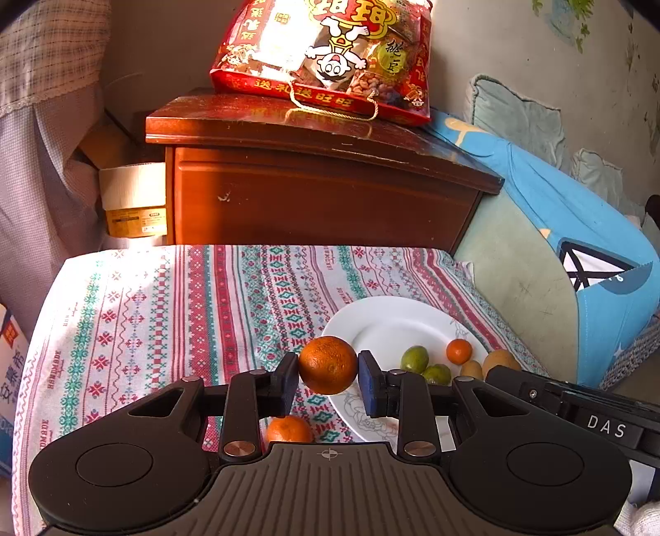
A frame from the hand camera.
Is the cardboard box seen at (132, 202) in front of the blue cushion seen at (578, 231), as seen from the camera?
no
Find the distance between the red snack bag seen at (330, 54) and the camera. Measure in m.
Along the camera's viewing axis, the red snack bag seen at (330, 54) is 0.393 m out.
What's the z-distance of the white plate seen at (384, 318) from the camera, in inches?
The depth of the white plate seen at (384, 318) is 13.2 in.
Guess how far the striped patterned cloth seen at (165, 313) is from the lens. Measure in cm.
The striped patterned cloth seen at (165, 313) is at a depth of 27.2 cm.
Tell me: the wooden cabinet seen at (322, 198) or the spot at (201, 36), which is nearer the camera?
Out of the wooden cabinet seen at (322, 198) and the spot at (201, 36), closest to the camera is the wooden cabinet seen at (322, 198).
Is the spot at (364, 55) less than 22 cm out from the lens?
no
